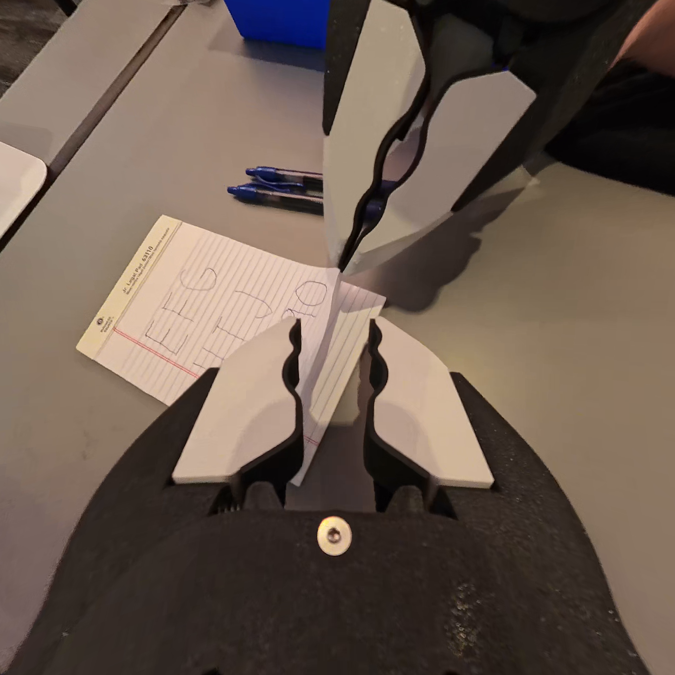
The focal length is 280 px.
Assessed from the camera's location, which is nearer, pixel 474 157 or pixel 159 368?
pixel 474 157

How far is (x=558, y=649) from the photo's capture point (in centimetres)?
3.9

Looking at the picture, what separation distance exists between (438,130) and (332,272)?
0.357 ft

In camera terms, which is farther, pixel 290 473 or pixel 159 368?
pixel 159 368

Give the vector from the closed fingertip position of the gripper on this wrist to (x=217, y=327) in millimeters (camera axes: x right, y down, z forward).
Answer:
(-85, 1, 58)

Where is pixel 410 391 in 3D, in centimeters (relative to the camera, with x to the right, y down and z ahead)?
(2.2, 1.6, 8.6)

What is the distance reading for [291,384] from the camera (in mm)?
101

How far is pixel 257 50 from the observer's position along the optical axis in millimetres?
278

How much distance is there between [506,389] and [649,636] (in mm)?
116

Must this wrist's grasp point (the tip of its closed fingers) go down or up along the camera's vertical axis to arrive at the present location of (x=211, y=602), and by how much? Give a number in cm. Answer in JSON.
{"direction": "down", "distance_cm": 4.7}

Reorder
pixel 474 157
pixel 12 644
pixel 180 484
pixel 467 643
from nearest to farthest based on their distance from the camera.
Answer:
pixel 467 643, pixel 180 484, pixel 474 157, pixel 12 644

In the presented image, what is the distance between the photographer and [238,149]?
0.812 ft

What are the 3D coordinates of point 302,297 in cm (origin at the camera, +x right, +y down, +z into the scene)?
(-2.4, -2.8, 19.7)

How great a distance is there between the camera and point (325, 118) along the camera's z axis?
0.112 meters

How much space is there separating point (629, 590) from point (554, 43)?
0.220 m

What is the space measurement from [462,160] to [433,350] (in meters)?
0.102

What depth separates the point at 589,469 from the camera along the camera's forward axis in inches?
5.68

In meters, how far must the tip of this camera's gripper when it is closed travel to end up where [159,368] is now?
0.143

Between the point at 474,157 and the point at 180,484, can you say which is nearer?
the point at 180,484

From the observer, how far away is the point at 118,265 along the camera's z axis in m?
0.237

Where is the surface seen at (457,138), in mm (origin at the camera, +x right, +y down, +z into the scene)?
(44, -72, 102)

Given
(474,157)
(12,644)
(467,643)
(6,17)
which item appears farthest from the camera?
(6,17)

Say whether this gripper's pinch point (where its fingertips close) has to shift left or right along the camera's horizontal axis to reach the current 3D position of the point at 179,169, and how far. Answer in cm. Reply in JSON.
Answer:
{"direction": "left", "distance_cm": 14.1}

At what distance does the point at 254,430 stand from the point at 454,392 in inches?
2.33

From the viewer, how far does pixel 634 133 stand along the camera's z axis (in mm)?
165

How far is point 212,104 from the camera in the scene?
0.884 feet

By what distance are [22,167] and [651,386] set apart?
54.8 centimetres
